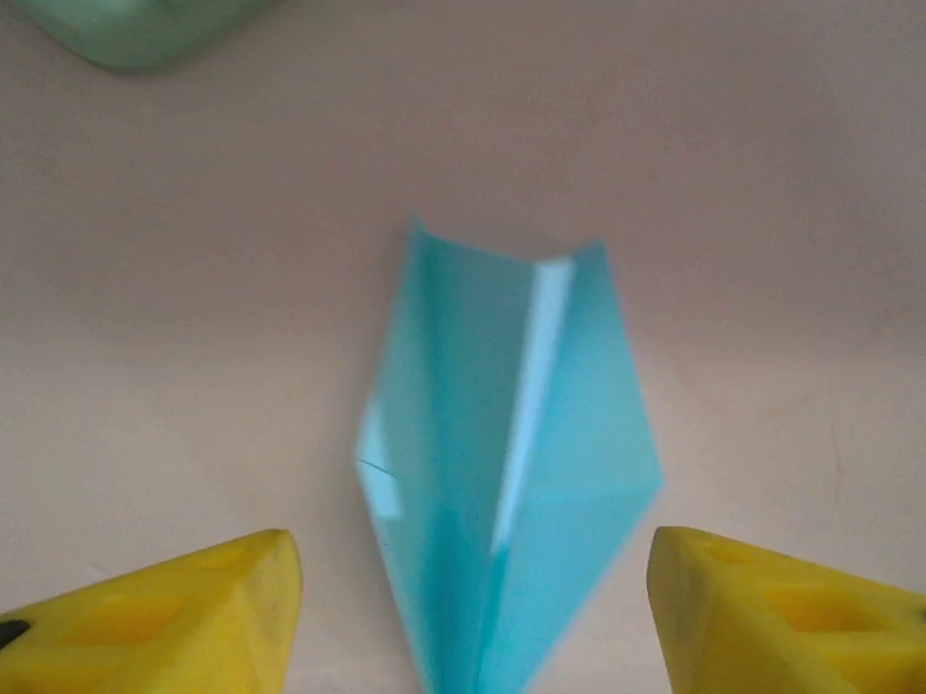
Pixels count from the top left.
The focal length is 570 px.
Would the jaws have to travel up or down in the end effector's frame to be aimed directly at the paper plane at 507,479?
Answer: down
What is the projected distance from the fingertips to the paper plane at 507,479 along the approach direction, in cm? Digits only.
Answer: 8.5
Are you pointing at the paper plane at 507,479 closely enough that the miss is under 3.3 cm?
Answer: no
